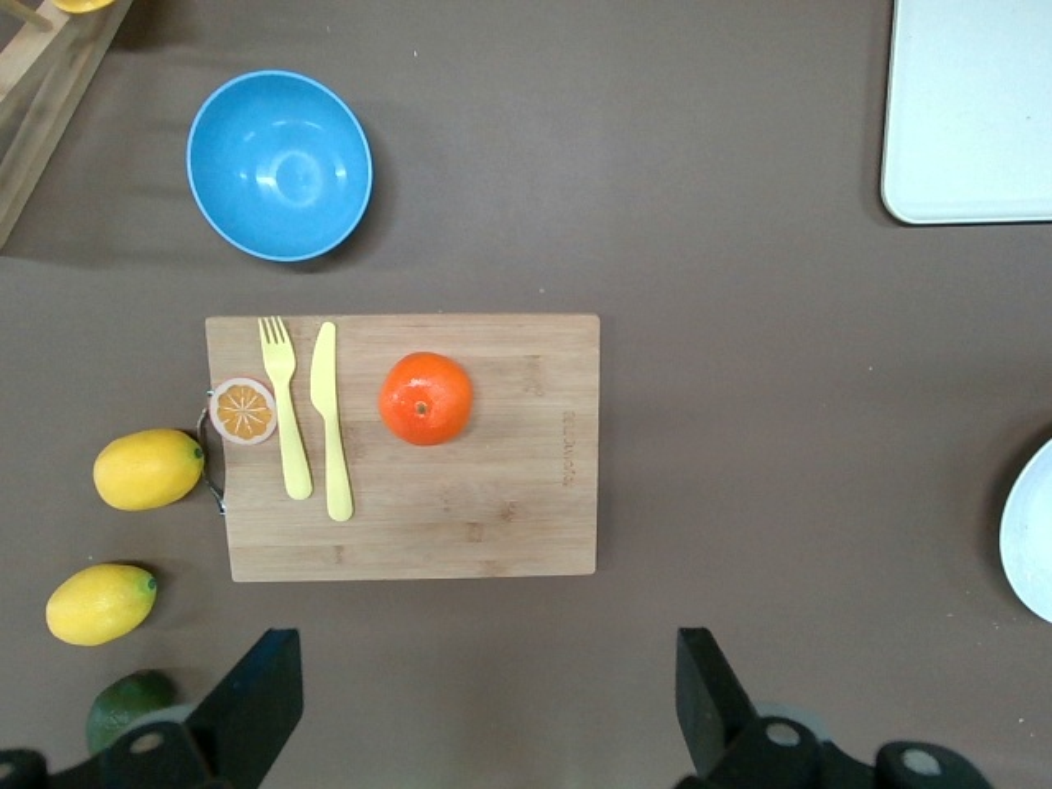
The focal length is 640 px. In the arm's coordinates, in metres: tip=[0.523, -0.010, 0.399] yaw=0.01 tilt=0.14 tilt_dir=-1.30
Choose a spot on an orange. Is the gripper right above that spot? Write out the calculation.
Orange: pixel (428, 400)
Going straight down, the gripper lands at: (501, 371)
Offset right in the picture ≈ -0.057 m
Offset up in the picture ≈ -0.011 m
Picture right, in the arm's axes = (cos(yaw), sin(yaw)) = (cos(0.01), sin(0.01)) = (1.000, 0.010)
Picture up, in the arm's axes = (-sin(yaw), cos(yaw)) = (-0.010, 1.000)
Move = offset right × picture right + offset up × picture up = -0.057 × (1.000, 0.010) + (-0.011) × (-0.010, 1.000) = (-0.057, -0.012) m
New position = tip + move = (0.523, -0.010) + (-0.057, -0.012) = (0.466, -0.022) m
Distance to move = √((-0.057)² + (-0.012)²) = 0.058 m
Lined up (within 0.02 m)? 0.058 ≥ 0.02, so no
